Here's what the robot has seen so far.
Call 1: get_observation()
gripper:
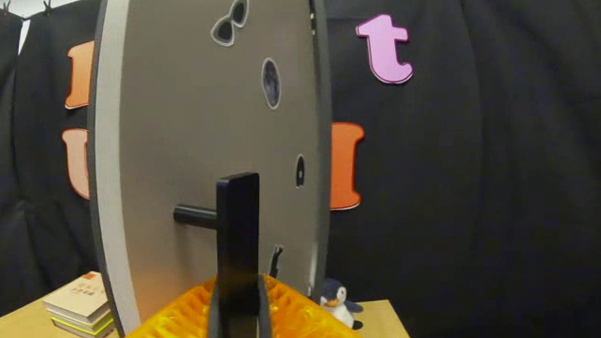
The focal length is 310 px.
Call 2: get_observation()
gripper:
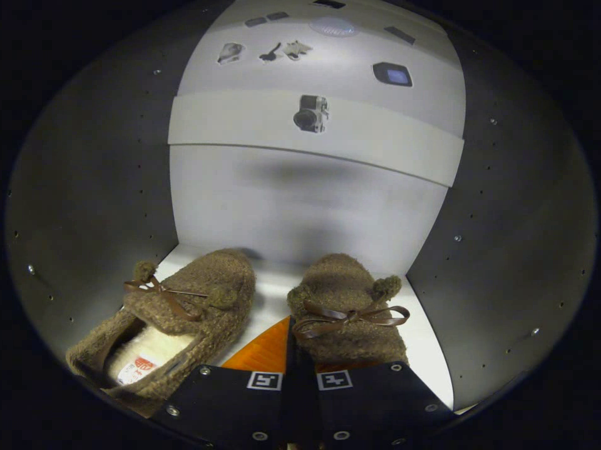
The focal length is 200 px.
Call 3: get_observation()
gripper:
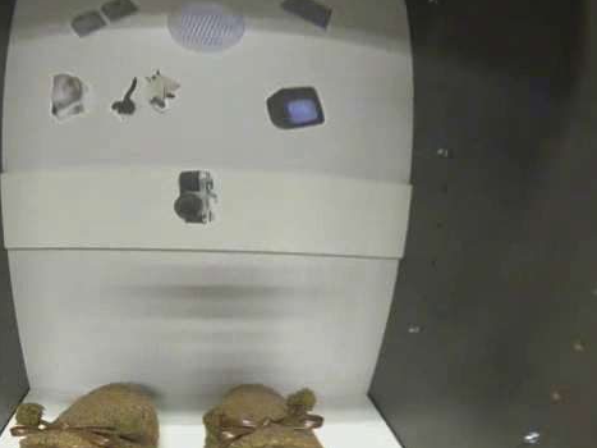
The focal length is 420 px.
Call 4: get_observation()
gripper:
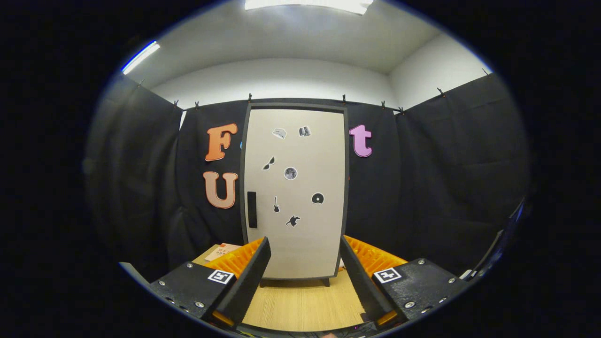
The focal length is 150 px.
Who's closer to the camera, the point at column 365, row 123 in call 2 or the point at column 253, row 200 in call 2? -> the point at column 365, row 123 in call 2
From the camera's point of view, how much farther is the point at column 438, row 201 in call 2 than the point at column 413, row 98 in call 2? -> about 5.3 cm
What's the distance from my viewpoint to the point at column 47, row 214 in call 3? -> about 28.1 cm
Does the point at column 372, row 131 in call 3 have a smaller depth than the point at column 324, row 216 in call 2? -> no
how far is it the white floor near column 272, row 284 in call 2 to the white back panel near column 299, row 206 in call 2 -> about 10.5 cm
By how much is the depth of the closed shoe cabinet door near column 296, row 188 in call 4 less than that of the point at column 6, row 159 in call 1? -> 23.1 cm
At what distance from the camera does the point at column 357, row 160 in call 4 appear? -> about 107.2 cm
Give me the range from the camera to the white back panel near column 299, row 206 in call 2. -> about 21.5 cm
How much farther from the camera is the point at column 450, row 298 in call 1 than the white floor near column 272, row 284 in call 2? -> 68.8 cm
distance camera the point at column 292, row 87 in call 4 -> about 130.9 cm
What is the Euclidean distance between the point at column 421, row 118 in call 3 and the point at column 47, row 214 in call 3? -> about 30.9 cm
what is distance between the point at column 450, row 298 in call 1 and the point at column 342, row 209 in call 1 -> about 57.9 cm
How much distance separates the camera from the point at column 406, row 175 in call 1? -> about 90.5 cm
